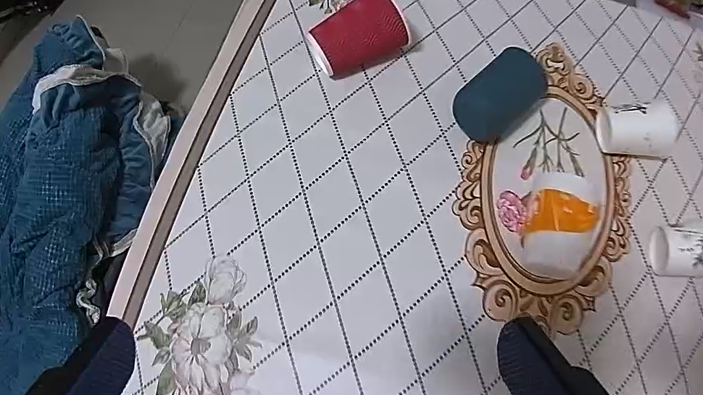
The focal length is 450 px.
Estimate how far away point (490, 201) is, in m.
0.444
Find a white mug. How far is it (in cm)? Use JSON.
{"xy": [627, 127], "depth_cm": 39.7}
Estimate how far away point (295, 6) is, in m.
0.599
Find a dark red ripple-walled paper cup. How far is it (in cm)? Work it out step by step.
Pixel: (365, 32)
Edge pixels: (342, 6), (372, 62)
Size in the image = √((372 − 342)² + (62 − 6)²) = 64 px
Physical size ≈ 7.5 cm
Distance from the camera = focal length × physical size ÷ size in the image = 450 × 7.5 ÷ 64 = 52.7 cm
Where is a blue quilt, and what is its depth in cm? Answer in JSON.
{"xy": [59, 179], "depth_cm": 81.1}
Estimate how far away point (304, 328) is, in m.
0.422
